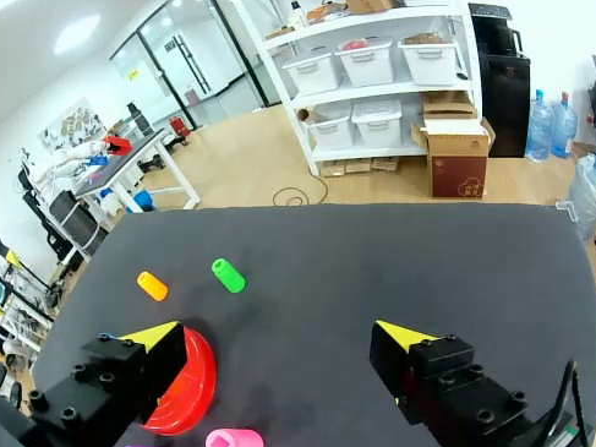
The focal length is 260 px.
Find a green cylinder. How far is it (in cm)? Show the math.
Position in the image: (223, 268)
Opposite edges: (214, 261), (242, 289)
Size in the image = √((242 - 214)² + (289 - 261)²) = 40 px
Physical size ≈ 5.7 cm
Distance = focal length × physical size / size in the image = 260 × 5.7 / 40 = 37.0 cm
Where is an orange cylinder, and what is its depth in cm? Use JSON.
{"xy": [149, 283], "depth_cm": 41.0}
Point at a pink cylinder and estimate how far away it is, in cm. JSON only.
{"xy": [225, 445], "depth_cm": 18.5}
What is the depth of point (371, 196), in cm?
147.6
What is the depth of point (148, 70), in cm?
351.4
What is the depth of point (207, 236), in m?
0.498
